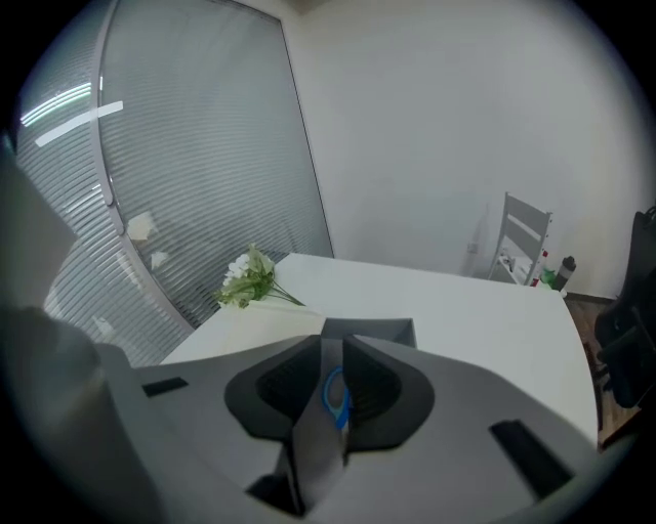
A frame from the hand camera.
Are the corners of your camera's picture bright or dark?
Dark
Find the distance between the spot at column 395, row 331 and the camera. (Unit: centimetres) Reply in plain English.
The estimated depth of the spot at column 395, row 331 from the camera is 18.6 centimeters.
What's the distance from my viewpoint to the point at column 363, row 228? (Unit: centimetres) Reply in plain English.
Relative to the camera, the point at column 363, row 228 sits at a depth of 121.0 centimeters.
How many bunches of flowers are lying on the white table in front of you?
One bunch
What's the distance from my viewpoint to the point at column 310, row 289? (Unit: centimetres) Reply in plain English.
The image puts the point at column 310, row 289 at a depth of 36.1 centimeters.
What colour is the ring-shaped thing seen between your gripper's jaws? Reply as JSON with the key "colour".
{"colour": "blue"}
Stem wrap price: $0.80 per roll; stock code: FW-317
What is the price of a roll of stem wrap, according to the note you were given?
$0.80 per roll
